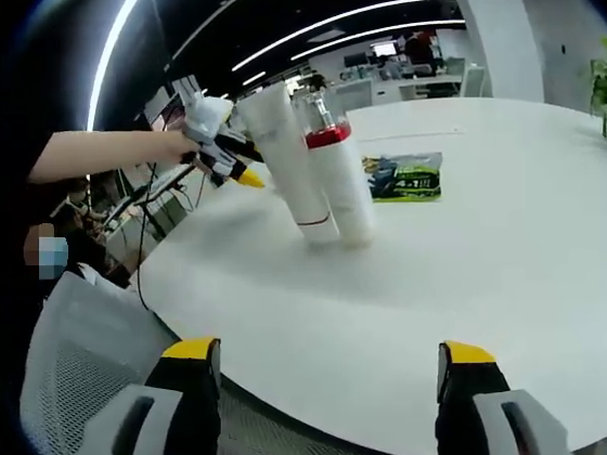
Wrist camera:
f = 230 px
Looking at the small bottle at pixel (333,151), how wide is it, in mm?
42
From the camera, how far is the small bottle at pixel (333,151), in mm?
186
